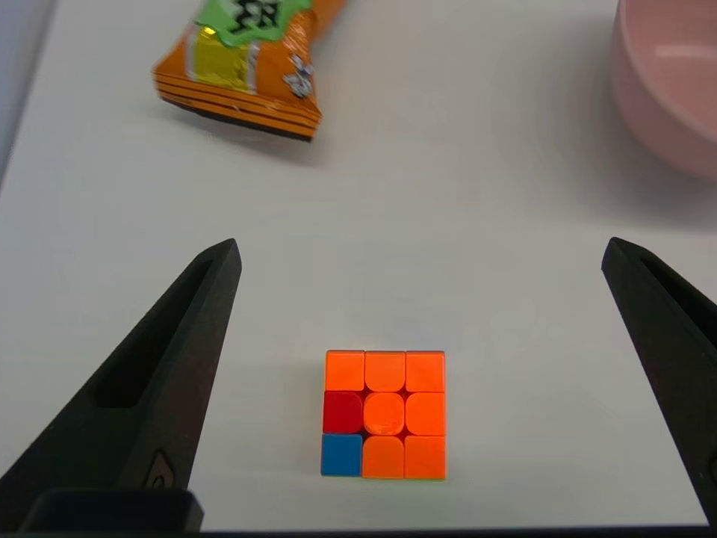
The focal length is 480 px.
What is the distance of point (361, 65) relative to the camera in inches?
12.81

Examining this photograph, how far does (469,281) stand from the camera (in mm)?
277

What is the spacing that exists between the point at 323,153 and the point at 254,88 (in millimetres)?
56

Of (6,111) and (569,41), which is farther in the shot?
(6,111)

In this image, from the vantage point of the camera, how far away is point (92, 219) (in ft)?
1.056

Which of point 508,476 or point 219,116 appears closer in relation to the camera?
point 508,476

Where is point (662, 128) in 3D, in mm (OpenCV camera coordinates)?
(150, -70, 227)

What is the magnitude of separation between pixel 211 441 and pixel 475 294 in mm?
171

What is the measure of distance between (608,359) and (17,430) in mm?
341

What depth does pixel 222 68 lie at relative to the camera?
284mm

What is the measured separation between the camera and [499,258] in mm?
278

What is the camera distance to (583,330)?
0.261m

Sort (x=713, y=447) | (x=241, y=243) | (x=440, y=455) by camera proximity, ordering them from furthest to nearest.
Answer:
(x=241, y=243)
(x=440, y=455)
(x=713, y=447)

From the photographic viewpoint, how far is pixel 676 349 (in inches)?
3.41

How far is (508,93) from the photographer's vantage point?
12.03 inches

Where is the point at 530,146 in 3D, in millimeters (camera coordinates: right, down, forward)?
(108, -76, 294)

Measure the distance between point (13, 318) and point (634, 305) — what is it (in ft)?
1.132

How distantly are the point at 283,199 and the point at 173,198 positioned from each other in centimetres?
7.2

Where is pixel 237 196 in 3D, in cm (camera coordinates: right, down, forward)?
(-7.6, -4.6, 31.2)

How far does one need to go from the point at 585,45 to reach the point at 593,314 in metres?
0.179

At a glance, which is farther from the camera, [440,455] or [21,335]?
[21,335]

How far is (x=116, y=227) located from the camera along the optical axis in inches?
12.51

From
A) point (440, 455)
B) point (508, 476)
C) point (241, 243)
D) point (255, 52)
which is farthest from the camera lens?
point (241, 243)
